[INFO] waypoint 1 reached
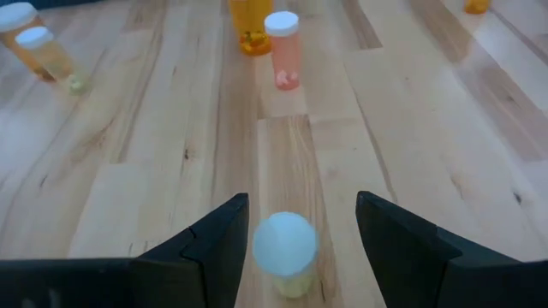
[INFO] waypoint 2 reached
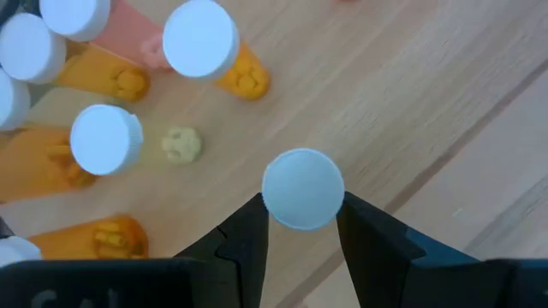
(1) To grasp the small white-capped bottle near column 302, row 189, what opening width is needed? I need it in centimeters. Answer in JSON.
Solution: {"estimate_cm": 2.7}
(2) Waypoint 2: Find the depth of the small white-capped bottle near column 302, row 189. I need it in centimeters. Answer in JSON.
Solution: {"estimate_cm": 9.0}
